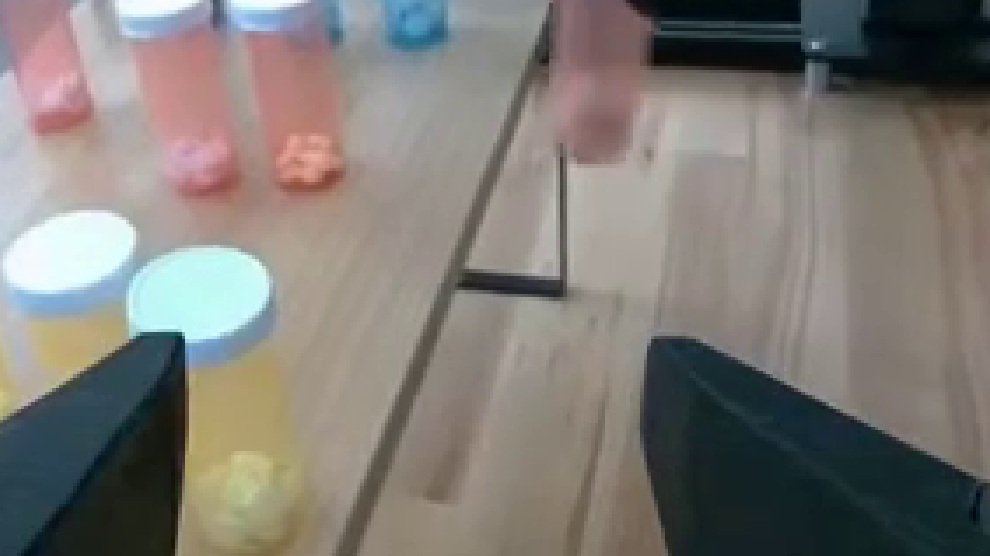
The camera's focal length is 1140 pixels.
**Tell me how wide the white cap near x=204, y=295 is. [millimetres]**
27 mm.

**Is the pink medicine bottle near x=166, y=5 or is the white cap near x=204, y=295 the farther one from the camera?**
The pink medicine bottle.

